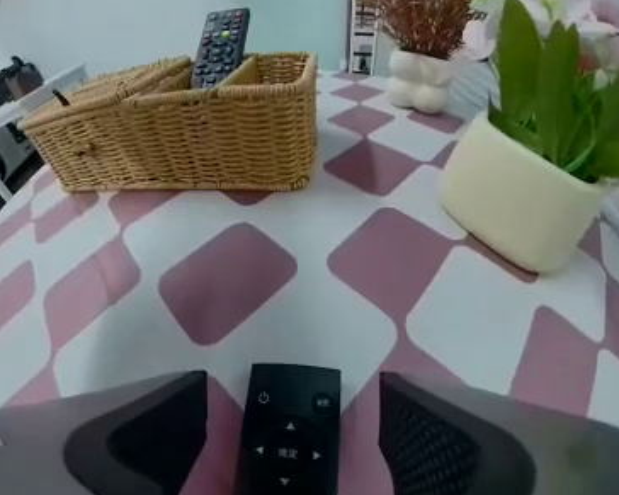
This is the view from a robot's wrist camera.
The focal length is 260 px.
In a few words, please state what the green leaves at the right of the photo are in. A cream-coloured pot
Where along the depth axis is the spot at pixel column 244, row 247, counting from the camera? 179 mm
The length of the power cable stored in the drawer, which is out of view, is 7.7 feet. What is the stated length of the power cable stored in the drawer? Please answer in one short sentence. The power cable is stated to be 7.7 feet long.
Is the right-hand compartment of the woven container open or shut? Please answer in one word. Open
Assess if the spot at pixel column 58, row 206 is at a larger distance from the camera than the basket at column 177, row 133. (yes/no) yes
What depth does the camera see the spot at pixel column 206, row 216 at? 199 mm
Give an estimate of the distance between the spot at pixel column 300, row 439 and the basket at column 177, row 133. 215 mm
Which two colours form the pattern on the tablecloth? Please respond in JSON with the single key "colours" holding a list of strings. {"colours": ["mauve", "white"]}
